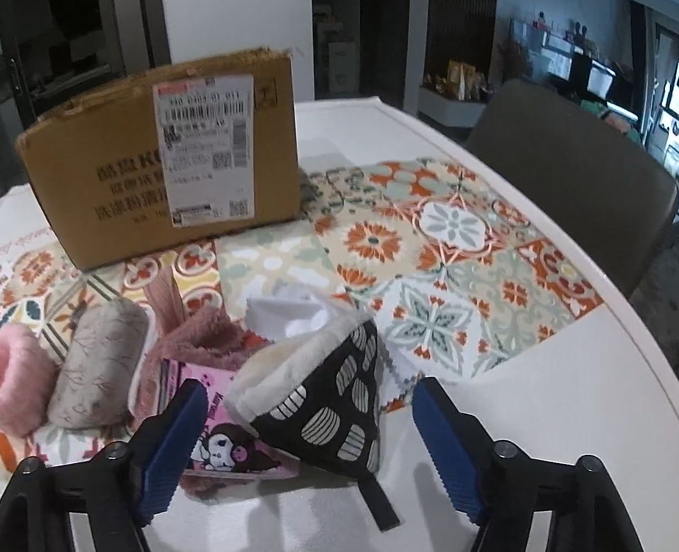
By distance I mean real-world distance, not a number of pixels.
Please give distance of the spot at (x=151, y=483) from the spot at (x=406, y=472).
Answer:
That's roughly 14.3 centimeters.
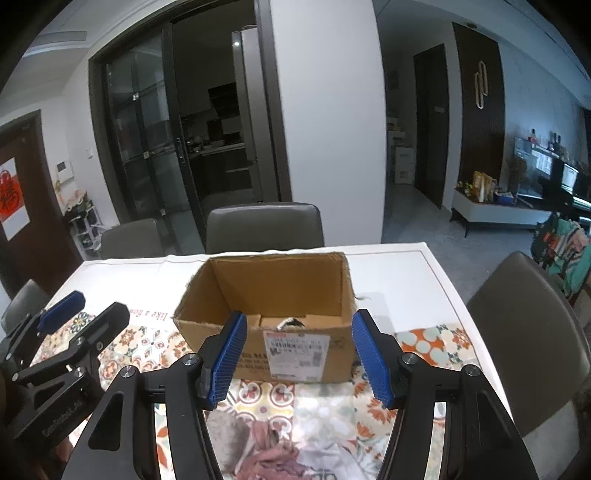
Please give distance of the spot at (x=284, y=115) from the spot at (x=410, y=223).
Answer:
That's roughly 168.0 centimeters.
